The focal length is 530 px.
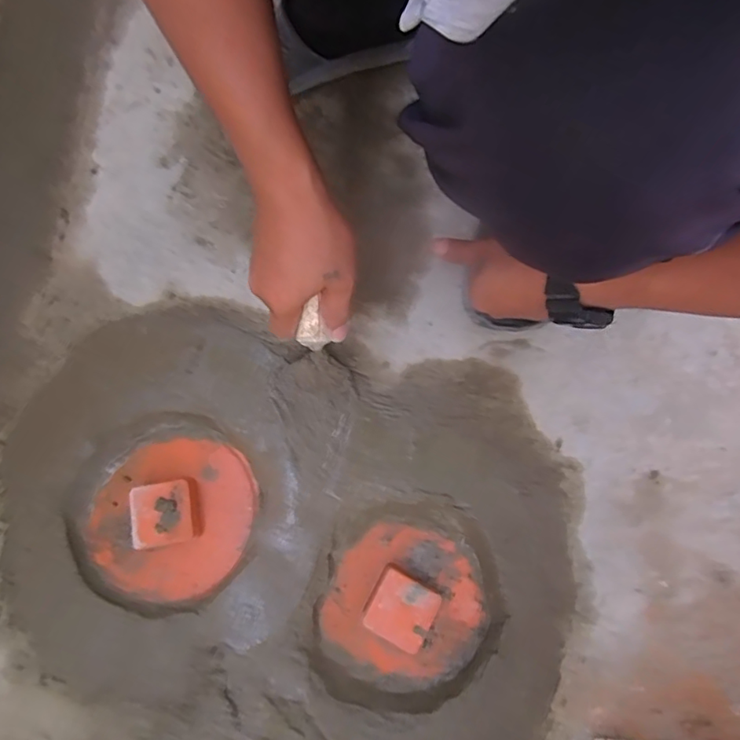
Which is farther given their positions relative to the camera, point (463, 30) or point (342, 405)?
point (342, 405)

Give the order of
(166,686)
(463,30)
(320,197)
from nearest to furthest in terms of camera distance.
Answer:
1. (463,30)
2. (320,197)
3. (166,686)

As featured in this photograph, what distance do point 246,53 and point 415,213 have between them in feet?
0.920

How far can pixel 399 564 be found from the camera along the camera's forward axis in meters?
0.525

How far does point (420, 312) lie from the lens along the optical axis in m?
0.555

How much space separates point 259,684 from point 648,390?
463mm

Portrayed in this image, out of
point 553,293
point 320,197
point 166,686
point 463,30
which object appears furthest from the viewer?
point 166,686

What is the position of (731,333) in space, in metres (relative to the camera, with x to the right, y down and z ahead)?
(0.371, -0.038, 0.555)

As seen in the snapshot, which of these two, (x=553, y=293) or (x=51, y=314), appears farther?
(x=51, y=314)

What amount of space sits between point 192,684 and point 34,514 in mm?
218

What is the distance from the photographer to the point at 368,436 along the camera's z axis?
525mm

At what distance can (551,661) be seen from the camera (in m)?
0.493

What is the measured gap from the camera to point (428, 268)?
1.852ft

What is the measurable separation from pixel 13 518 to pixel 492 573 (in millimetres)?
459

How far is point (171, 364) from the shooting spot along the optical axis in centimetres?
53.4

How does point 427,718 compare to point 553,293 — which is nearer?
point 553,293

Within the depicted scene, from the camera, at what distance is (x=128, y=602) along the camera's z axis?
1.643 ft

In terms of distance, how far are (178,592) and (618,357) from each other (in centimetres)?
49.1

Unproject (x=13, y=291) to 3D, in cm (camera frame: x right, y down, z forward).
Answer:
(-37.6, -8.4, 55.1)

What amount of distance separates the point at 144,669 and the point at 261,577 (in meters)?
0.129

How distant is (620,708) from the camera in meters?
0.489

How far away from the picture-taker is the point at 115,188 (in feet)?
1.923

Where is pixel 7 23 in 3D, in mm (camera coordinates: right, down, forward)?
(-439, -420, 622)
